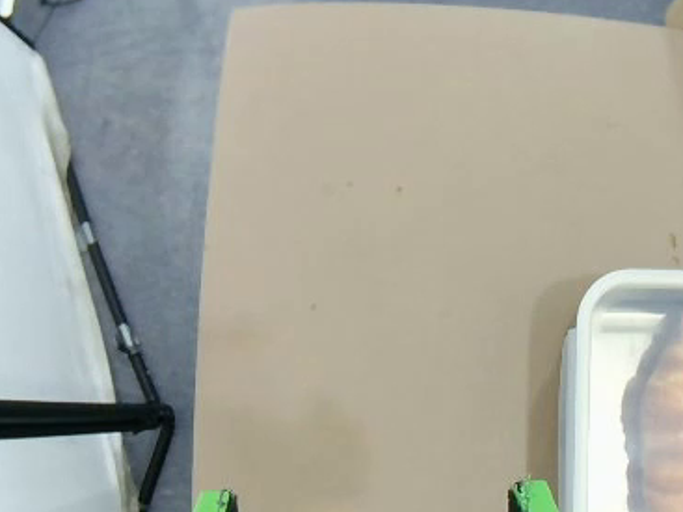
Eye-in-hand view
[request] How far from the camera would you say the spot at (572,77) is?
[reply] Maybe 0.454 metres.
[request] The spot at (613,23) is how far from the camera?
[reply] It's about 0.464 metres away.
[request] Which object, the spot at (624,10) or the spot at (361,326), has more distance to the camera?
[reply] The spot at (624,10) is further away.
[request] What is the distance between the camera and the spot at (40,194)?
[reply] 1.386 metres from the camera.
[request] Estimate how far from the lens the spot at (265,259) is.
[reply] It's about 0.445 metres away.
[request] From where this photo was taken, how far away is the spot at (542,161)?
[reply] Roughly 0.442 metres from the viewpoint.
